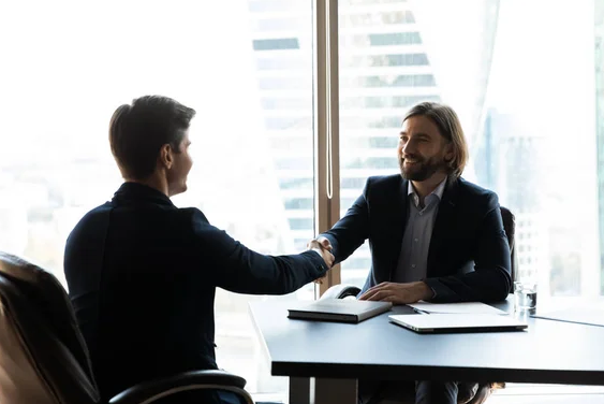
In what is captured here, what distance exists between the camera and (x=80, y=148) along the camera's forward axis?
3.64 metres

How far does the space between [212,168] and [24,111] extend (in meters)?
0.88

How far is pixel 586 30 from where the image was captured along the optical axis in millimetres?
3899

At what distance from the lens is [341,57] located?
3.78 meters

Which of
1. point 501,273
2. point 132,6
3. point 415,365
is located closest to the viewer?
point 415,365

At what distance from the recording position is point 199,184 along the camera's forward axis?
12.4ft

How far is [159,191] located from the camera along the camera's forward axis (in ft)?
6.33

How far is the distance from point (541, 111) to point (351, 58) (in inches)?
38.2

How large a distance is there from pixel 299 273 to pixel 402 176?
85cm

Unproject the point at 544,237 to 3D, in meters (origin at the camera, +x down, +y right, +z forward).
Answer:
(0.18, 1.20, 3.97)

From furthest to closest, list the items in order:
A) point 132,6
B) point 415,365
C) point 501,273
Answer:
point 132,6
point 501,273
point 415,365

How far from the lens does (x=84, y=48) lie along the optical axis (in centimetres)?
361

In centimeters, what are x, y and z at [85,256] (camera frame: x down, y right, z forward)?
(12, -50, 184)

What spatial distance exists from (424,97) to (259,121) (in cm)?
80

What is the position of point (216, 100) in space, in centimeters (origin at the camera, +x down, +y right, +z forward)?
(-47, -40, 372)

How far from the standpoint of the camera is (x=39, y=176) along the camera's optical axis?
143 inches

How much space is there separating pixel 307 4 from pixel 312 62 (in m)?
0.27

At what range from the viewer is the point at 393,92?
3.83 metres

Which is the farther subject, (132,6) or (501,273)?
(132,6)

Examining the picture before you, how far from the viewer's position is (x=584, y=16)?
12.8ft

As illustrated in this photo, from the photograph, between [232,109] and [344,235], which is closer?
[344,235]

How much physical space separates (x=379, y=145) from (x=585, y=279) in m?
1.22

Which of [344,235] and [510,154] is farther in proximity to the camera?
[510,154]
